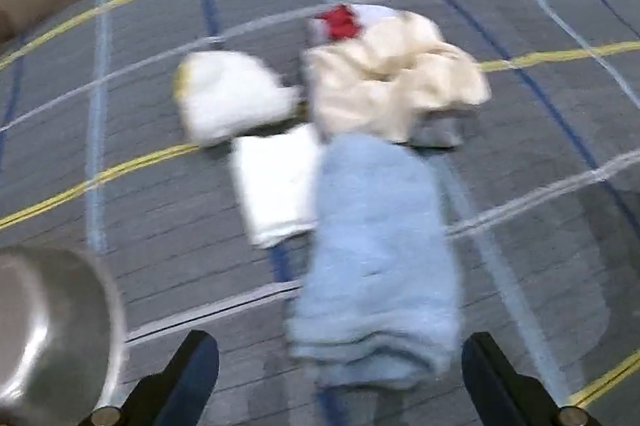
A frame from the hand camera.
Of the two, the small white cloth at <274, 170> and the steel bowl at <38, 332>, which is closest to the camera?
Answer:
The steel bowl
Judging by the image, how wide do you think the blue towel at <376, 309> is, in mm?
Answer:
61 mm
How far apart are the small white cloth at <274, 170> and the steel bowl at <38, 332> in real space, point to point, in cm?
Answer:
14.5 cm
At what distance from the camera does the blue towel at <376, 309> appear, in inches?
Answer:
6.0 in
